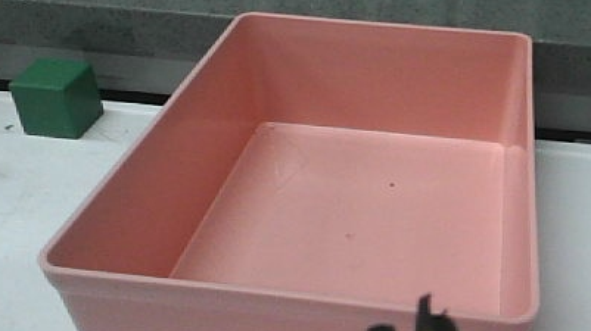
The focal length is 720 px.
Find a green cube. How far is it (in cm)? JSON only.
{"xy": [55, 93], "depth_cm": 59.6}
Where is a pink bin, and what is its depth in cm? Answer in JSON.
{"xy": [333, 174], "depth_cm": 58.3}
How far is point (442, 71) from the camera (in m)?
0.595
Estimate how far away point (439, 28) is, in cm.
57.6
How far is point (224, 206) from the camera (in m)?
0.545
